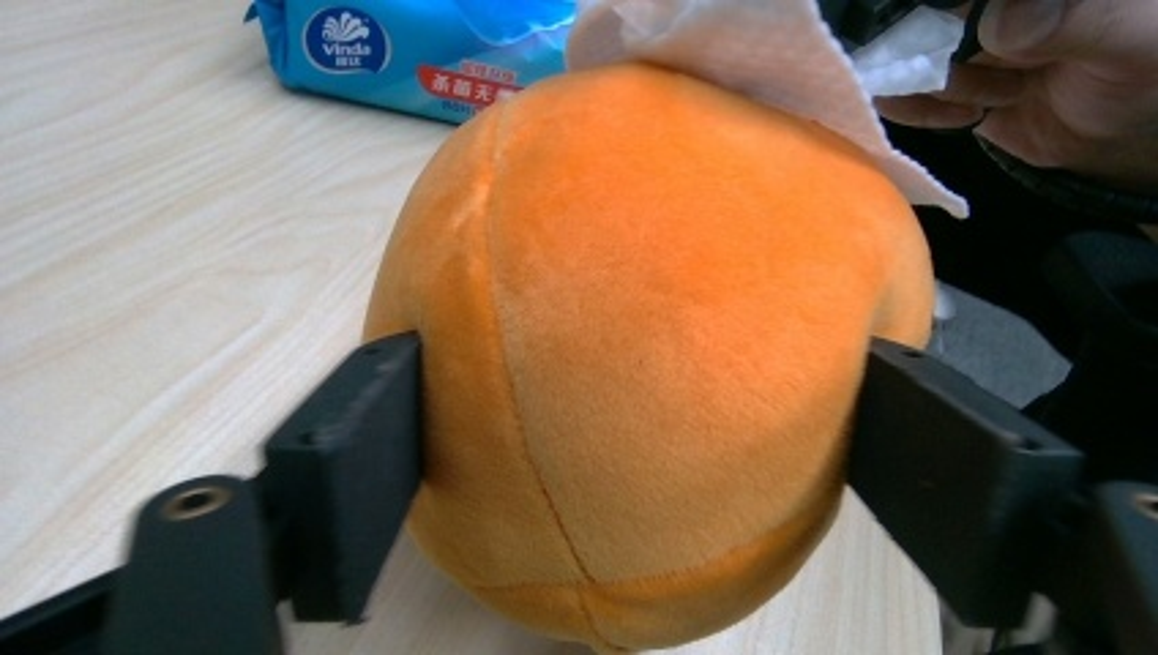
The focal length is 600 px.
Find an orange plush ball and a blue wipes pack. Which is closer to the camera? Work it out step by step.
Orange plush ball: at (656, 255), depth ≈ 7.7 cm
Blue wipes pack: at (427, 58), depth ≈ 26.4 cm
Depths: 7.7 < 26.4
Answer: orange plush ball
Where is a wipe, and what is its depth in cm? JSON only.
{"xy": [757, 47], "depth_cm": 10.2}
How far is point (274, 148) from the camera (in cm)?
24.5
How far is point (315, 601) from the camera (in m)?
0.07
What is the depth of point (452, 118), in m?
0.28
